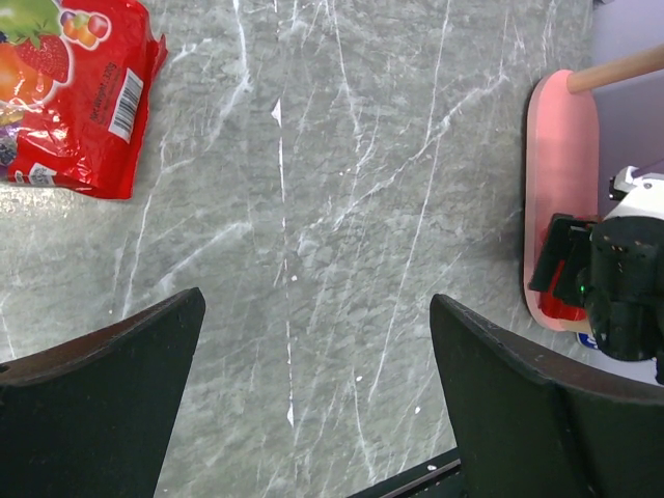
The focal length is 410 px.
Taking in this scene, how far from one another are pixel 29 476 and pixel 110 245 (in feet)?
0.933

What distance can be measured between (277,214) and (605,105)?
0.660 m

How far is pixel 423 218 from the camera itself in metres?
0.498

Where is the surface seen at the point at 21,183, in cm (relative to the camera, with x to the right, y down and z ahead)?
(-22.3, -4.9, 28.9)

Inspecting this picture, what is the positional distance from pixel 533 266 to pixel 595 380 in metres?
0.564

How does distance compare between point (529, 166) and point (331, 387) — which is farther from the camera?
point (529, 166)

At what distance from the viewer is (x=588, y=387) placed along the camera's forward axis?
0.213 ft

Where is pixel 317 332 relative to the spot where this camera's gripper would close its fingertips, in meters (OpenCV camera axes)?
(-0.007, 0.067, 0.276)

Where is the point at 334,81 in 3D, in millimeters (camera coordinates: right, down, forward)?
(4, -178, 424)

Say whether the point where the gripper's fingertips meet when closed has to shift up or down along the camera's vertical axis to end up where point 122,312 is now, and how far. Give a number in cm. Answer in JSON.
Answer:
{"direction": "down", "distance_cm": 3.2}

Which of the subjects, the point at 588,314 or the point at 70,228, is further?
the point at 588,314

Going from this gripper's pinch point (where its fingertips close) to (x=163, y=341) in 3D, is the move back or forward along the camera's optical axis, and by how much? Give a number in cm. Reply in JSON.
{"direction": "back", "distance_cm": 3.4}

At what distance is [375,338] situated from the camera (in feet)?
1.527

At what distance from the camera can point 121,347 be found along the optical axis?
3.68 inches

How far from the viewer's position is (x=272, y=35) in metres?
0.385

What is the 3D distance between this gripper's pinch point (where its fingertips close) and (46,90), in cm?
22.2

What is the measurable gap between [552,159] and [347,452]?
1.614 ft

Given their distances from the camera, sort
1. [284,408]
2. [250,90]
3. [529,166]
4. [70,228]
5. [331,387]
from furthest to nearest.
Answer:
[529,166] → [331,387] → [284,408] → [250,90] → [70,228]

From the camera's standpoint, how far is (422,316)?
503 millimetres

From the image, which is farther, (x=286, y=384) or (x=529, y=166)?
(x=529, y=166)

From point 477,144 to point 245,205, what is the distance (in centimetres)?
33.9

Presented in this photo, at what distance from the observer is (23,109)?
0.239 metres

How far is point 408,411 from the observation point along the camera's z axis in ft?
1.634

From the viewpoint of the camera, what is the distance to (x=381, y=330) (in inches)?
18.53

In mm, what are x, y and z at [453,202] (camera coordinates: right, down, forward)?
(160, -63, 525)

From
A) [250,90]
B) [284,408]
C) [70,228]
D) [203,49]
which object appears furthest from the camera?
[284,408]

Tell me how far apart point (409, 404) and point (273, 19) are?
1.482ft
